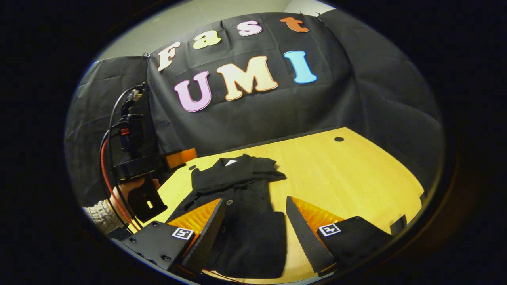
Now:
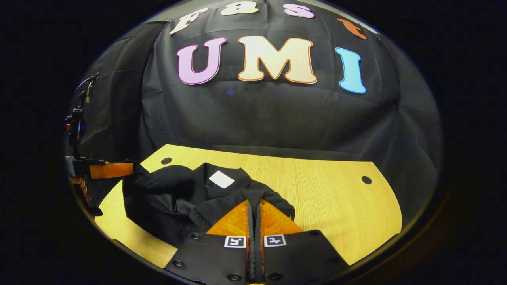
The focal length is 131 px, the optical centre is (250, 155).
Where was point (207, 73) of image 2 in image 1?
[204, 100]
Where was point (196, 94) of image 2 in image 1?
[200, 118]
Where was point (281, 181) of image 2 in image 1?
[271, 154]
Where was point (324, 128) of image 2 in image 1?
[296, 116]
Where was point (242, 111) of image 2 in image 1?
[236, 121]
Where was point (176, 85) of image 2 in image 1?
[183, 114]
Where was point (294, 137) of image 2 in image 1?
[278, 129]
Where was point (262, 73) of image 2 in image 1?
[240, 92]
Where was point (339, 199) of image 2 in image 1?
[313, 153]
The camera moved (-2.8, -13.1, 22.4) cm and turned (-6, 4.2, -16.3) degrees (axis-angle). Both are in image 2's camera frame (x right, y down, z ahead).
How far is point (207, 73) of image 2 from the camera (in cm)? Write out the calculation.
Match in image 1: (204, 100)
Lens distortion: too large to triangulate
Estimated depth ~ 48.0 cm
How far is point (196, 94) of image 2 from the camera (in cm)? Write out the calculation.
Match in image 1: (200, 118)
Lens distortion: too large to triangulate
Estimated depth ~ 54.1 cm
